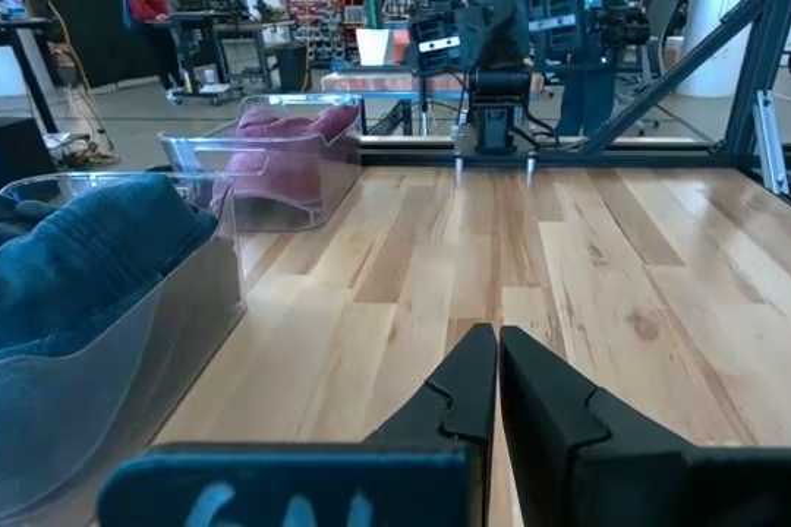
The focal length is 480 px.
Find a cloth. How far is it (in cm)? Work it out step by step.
Pixel: (72, 273)
Edges: (53, 212), (120, 315)
Apparent span = √((120 − 53)² + (315 − 212)²) = 123 px
True span ≈ 6.2 cm
Distance = focal length × true span / apparent span = 480 × 6.2 / 123 = 24.2 cm
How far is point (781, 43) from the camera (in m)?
0.63
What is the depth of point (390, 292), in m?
0.42
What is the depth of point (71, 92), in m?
3.63
